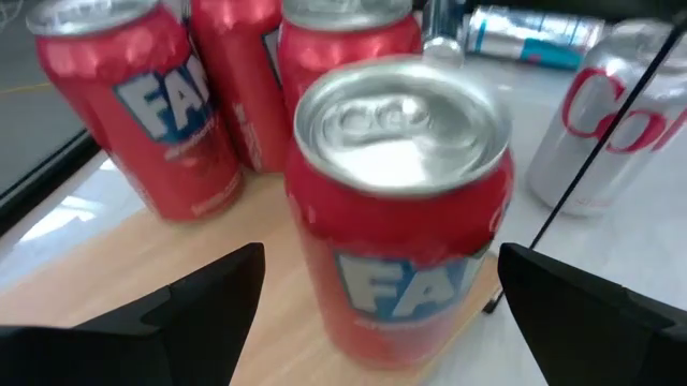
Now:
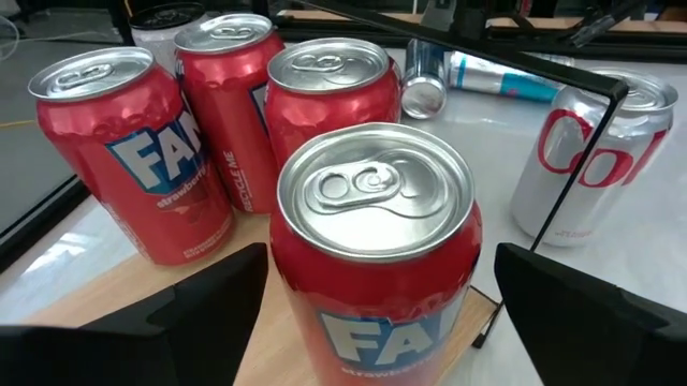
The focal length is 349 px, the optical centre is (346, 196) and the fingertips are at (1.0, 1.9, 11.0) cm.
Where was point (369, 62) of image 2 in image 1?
[391, 2]
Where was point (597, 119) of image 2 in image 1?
[634, 77]
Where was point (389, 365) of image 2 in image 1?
[406, 317]
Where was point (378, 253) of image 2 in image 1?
[402, 188]
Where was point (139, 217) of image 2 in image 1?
[146, 167]
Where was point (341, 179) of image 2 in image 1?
[364, 113]
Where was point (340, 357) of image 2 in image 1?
[356, 308]
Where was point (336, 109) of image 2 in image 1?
[355, 51]
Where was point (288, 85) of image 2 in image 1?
[303, 22]
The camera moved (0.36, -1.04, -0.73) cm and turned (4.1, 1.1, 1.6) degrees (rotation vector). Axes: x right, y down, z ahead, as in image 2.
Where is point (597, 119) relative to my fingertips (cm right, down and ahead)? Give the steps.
Match in image 1: (634, 77)
Lens distortion: small
With the camera's turn undone = (634, 77) rotated by (-4.1, -1.1, -1.6) degrees = (614, 98)
Parallax in y = 98 − 119 = -21 px
Pixels from centre = 98 − 196 = -98 px
Depth = (focal length × move down − pixels from centre × move ahead) ÷ parallax = (349 × (-1.04) − (-98) × (-0.73)) ÷ (-21) = (-362.96 − 71.54) ÷ (-21) = -434.5 ÷ (-21) = 20.7 cm
Right of the camera ≈ 15.1 cm
Down from the camera ≈ -4.6 cm
Offset = (right, down, depth) − fingertips = (15.1, -4.6, 20.7) − (1.0, 1.9, 11.0) = (14.1, -6.5, 9.7) cm
Between the fingers? no
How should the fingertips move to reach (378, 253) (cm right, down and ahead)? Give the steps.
Match in image 1: (402, 188)
Lens distortion: small
With the camera's turn undone = (402, 188) rotated by (-4.1, -1.1, -1.6) degrees = (395, 212)
Parallax in y = 212 − 253 = -41 px
Pixels from centre = 212 − 196 = 16 px
Depth = (focal length × move down − pixels from centre × move ahead) ÷ parallax = (349 × (-1.04) − 16 × (-0.73)) ÷ (-41) = (-362.96 − (-11.68)) ÷ (-41) = -351.28 ÷ (-41) = 8.6 cm
Right of the camera = (x − centre x) × depth ÷ focal length = (378 − 346) × 8.6 ÷ 349 = 0.8 cm
Down from the camera = (y − centre y) × depth ÷ focal length = (253 − 196) × 8.6 ÷ 349 = 1.4 cm
Offset = (right, down, depth) − fingertips = (0.8, 1.4, 8.6) − (1.0, 1.9, 11.0) = (-0.2, -0.5, -2.4) cm
Between the fingers? maybe
